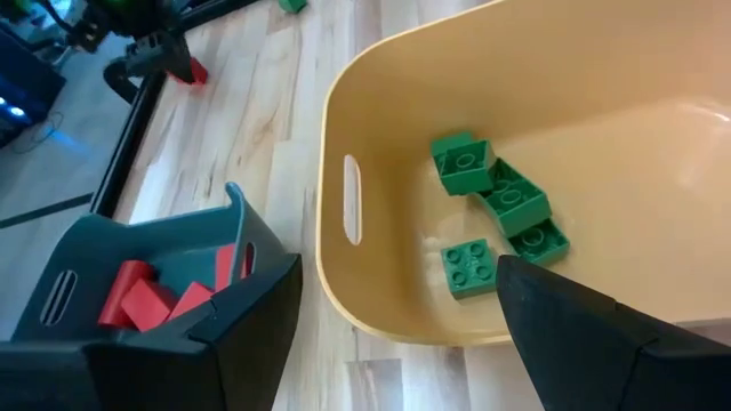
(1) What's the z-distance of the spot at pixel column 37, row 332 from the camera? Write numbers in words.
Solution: Thirty centimetres.
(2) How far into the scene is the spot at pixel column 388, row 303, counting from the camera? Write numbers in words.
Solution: Twenty-three centimetres.
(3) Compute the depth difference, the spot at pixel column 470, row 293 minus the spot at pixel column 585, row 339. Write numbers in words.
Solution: Eighteen centimetres.
